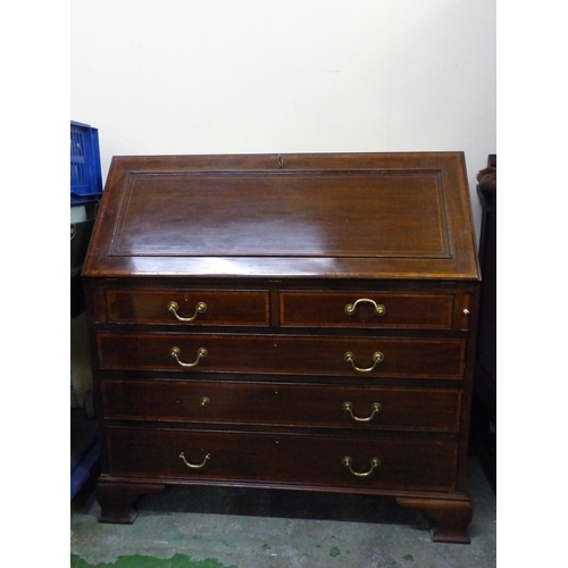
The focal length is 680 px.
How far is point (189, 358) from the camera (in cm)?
194.6
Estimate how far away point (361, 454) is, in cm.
196.3
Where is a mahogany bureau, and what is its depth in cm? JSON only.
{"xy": [284, 326], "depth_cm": 189.3}
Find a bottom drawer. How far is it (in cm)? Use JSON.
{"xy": [283, 459], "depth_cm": 198.8}
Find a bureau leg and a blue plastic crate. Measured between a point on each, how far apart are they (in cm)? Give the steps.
Bureau leg: at (444, 517), depth ≈ 196.8 cm
Blue plastic crate: at (84, 165), depth ≈ 221.8 cm
Difference in the image plane ≈ 154.3 cm
Depth difference = 221.8 - 196.8 = 25.0 cm
Distance = √(difference in the image plane² + depth difference²) = √(154.3² + 25.0²) = 156.3 cm
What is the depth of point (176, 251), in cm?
193.9
